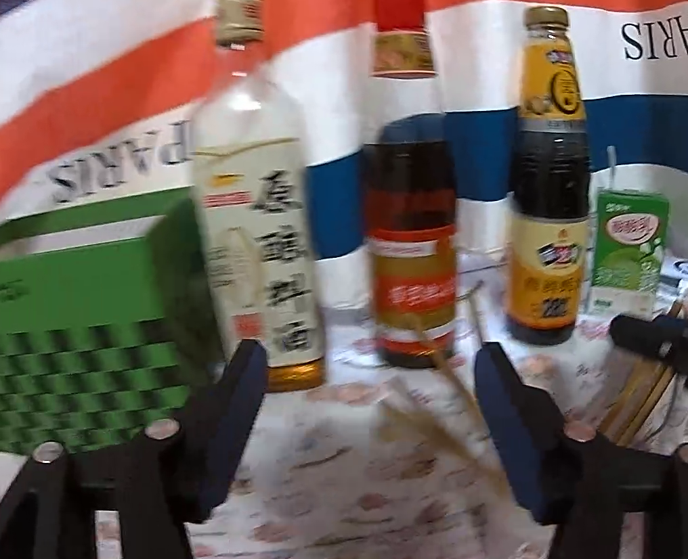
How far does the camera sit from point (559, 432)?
3.06 inches

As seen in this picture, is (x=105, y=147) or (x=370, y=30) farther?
(x=105, y=147)

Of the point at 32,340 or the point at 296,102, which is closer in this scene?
the point at 32,340

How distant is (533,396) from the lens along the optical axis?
0.091 m

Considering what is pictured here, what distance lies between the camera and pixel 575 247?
0.838ft

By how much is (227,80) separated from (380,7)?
102 mm

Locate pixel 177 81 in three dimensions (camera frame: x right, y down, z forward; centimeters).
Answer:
(-12.7, -14.5, 26.9)

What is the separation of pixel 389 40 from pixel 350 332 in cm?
20.8

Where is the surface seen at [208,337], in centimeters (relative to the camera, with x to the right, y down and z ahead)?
(-8.8, 3.8, 25.8)

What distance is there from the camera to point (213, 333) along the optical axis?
266 millimetres

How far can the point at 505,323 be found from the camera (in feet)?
1.041

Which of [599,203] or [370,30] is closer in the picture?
[370,30]

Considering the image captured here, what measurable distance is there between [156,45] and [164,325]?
20.3cm

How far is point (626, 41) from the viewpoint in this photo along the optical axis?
0.256 metres

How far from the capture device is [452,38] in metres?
0.242

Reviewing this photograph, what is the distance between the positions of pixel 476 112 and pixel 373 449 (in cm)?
23.8

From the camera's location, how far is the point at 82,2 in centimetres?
17.9
